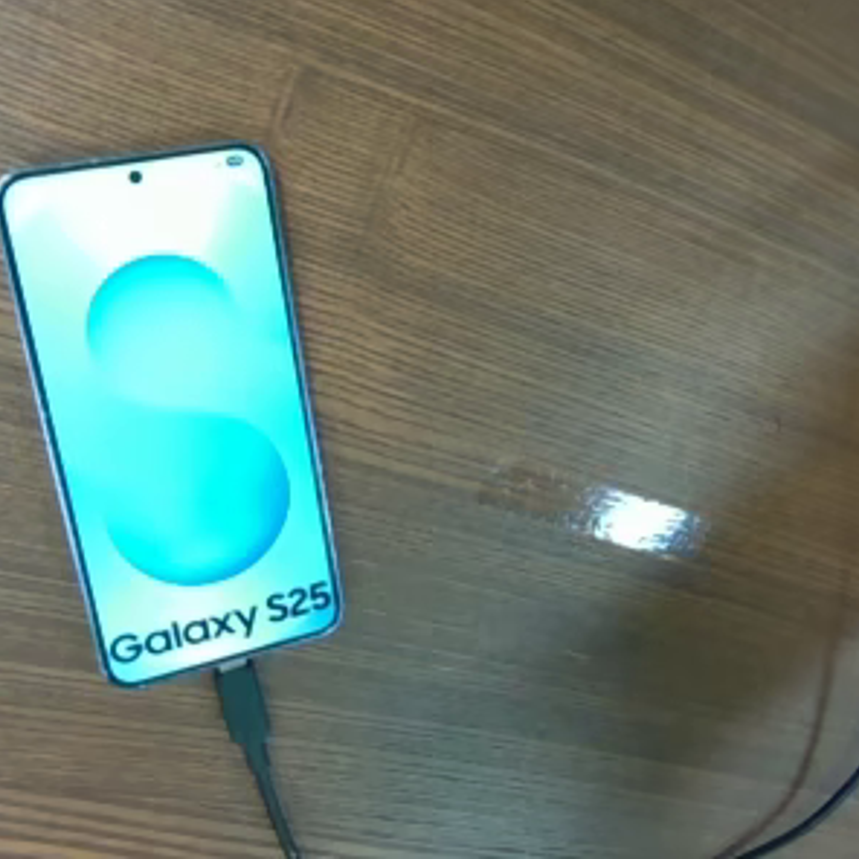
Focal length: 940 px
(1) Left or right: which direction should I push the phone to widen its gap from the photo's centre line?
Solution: left
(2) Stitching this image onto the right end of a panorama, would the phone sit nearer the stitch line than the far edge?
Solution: yes
